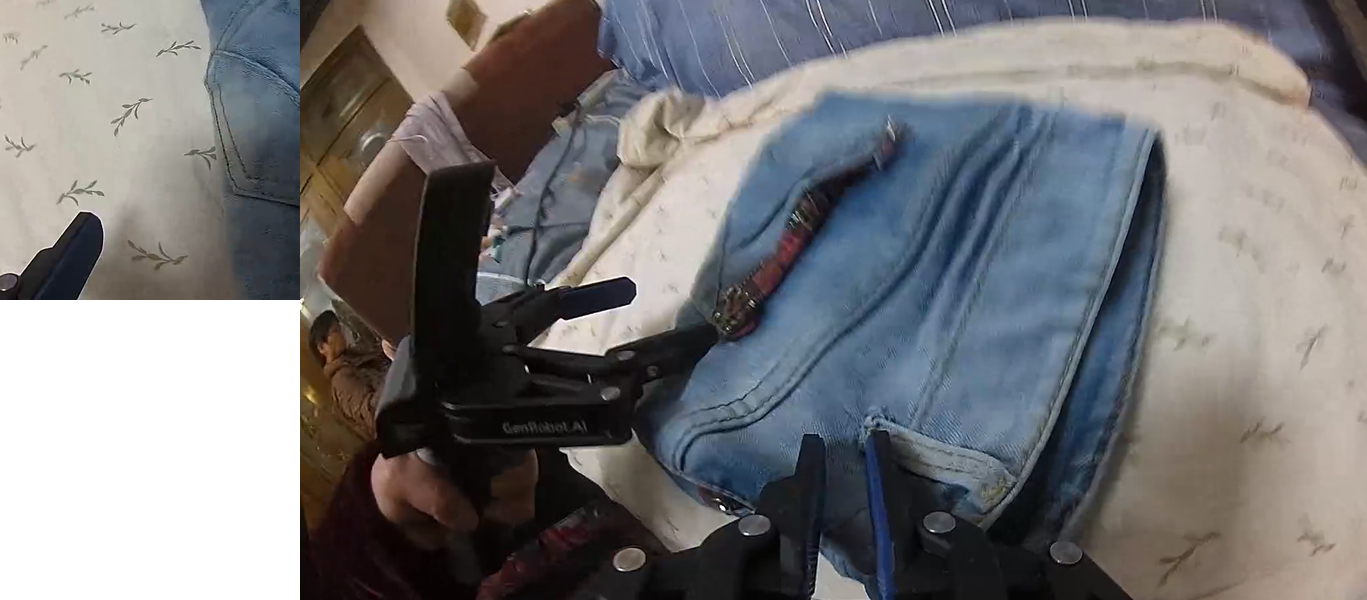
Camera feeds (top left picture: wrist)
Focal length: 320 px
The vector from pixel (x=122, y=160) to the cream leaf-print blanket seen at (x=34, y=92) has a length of 0.087 m.
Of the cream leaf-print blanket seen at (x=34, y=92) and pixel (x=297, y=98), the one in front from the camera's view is pixel (x=297, y=98).
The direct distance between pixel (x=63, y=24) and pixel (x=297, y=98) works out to 0.195 m.
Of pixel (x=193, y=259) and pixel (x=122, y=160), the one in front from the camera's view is pixel (x=193, y=259).
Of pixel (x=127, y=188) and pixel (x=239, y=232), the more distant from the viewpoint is pixel (x=127, y=188).
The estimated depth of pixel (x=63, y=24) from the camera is 0.231 m.
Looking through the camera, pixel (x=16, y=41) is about 0.237 m away.
